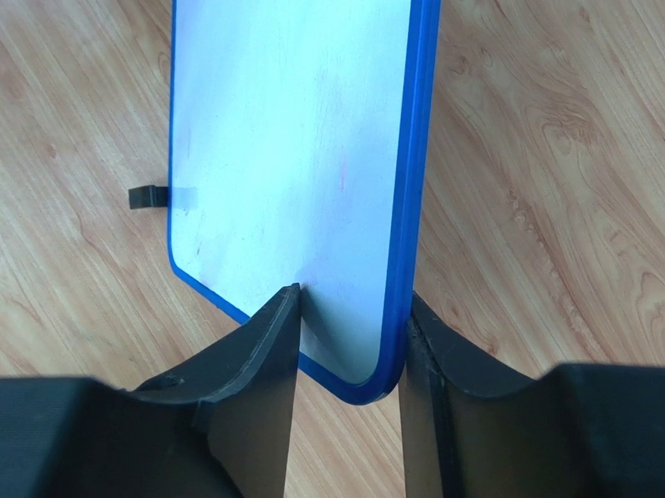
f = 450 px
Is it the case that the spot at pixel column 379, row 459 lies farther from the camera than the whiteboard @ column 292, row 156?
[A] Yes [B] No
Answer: A
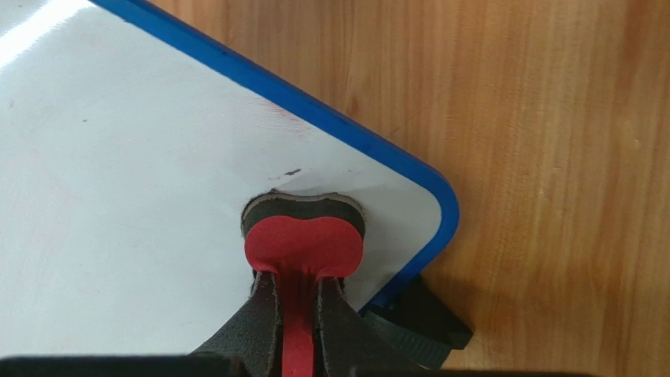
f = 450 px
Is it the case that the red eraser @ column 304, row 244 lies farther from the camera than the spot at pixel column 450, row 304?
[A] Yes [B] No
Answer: B
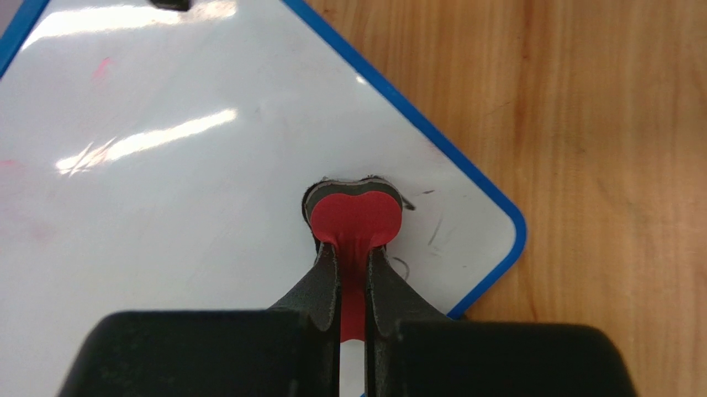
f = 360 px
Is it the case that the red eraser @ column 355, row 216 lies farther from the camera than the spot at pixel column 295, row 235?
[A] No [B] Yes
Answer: A
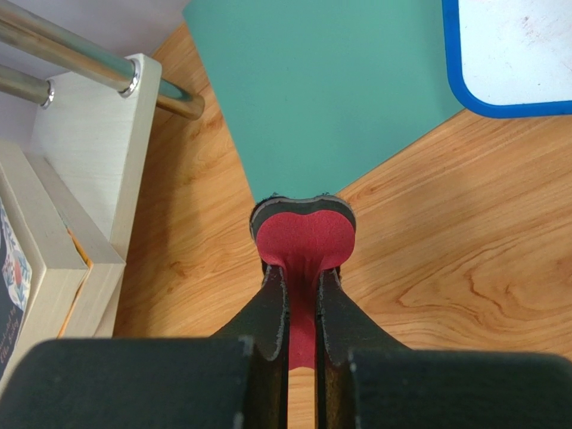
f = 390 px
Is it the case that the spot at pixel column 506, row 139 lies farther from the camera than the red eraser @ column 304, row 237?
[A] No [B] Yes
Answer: B
